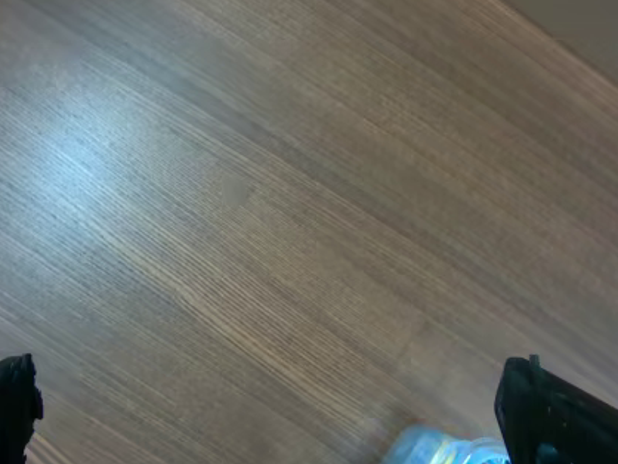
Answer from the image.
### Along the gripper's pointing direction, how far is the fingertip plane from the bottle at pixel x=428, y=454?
About 0.163 m

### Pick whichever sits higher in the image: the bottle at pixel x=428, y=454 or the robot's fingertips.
The robot's fingertips

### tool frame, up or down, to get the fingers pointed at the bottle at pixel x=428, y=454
Down

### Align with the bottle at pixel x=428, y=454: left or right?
Right

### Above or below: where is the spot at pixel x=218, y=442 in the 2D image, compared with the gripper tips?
Below

